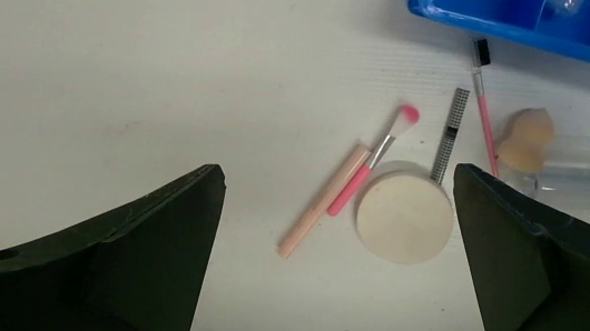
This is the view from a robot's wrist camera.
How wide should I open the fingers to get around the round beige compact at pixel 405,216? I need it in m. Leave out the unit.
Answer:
0.086
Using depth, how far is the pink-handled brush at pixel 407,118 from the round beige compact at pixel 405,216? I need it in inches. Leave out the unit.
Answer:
3.4
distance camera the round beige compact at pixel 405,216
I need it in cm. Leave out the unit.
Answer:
38.8
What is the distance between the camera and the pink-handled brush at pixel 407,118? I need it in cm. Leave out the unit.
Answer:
38.2
